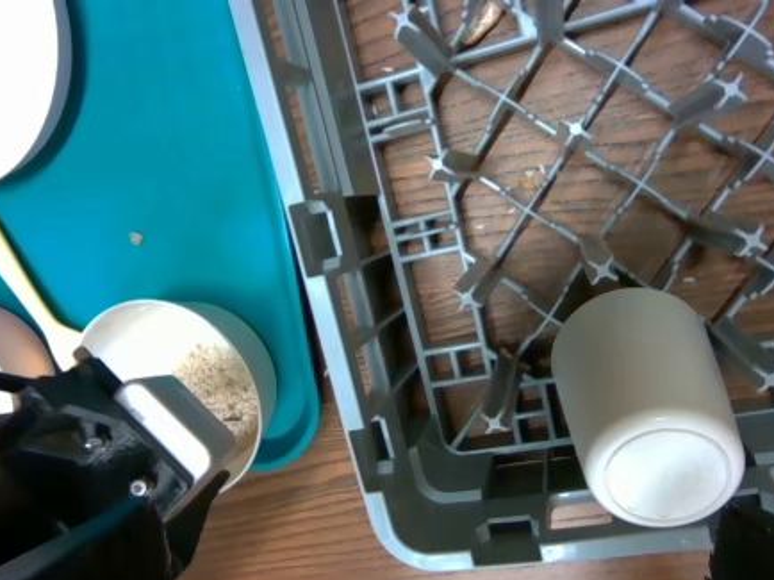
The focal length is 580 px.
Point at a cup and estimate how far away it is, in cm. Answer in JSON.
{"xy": [646, 402], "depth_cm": 20.4}
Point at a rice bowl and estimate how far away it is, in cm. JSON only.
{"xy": [202, 364], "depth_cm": 34.9}
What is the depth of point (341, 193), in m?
0.26
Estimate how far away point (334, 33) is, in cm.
27.7
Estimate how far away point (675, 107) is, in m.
0.25
